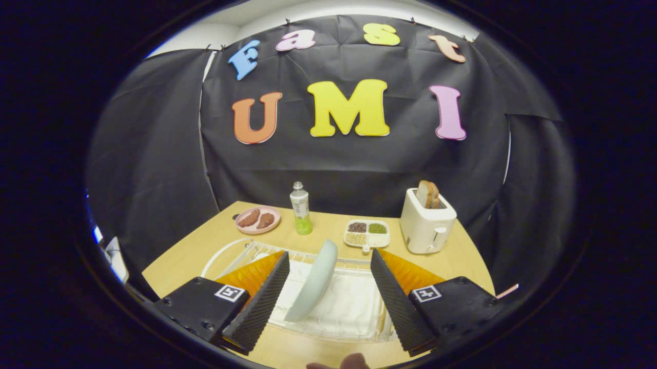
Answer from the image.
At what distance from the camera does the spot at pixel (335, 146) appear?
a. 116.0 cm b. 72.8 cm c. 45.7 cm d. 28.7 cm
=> b
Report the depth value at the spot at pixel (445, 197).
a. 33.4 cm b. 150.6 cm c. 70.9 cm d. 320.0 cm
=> c
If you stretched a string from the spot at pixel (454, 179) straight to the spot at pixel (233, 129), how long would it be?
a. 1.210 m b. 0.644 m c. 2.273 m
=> a
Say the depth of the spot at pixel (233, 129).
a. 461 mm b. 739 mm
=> b
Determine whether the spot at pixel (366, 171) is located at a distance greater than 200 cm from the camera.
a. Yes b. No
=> b
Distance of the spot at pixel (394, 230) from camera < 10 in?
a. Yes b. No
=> b
